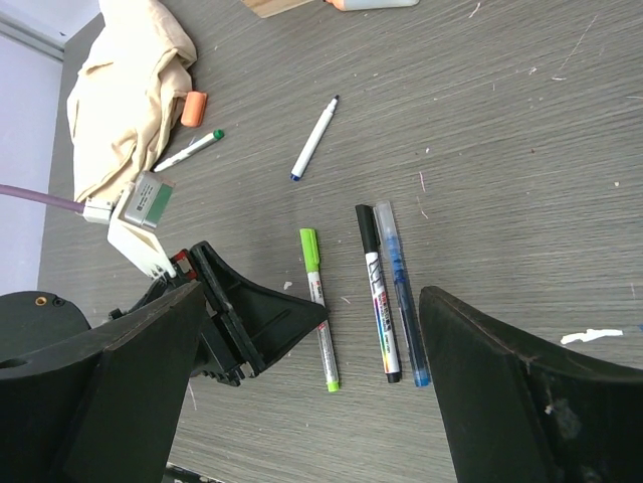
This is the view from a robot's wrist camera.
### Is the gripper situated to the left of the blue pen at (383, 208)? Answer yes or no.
yes

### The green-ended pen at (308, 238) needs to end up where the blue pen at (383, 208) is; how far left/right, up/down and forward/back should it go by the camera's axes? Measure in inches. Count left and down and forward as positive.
-2.4, -0.9, -1.4

